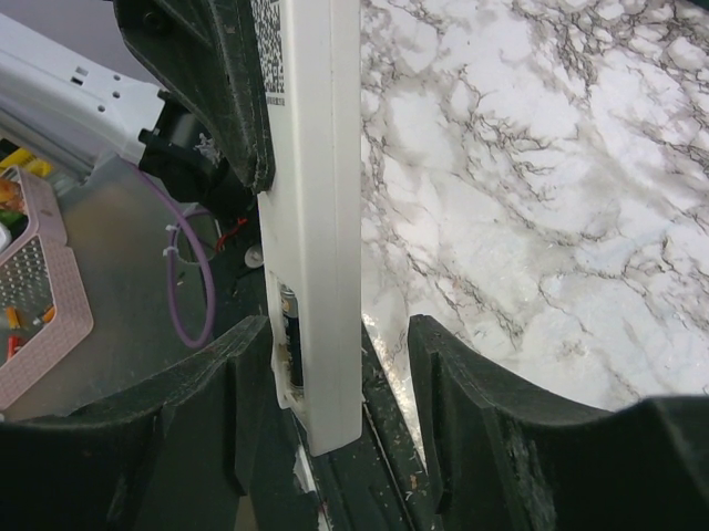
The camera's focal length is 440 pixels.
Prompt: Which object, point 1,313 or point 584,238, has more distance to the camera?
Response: point 1,313

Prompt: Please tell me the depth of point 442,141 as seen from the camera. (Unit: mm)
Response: 448 millimetres

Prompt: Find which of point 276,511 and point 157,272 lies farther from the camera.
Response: point 157,272

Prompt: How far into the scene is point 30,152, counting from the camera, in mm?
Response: 641 millimetres

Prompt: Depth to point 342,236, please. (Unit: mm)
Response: 120 millimetres

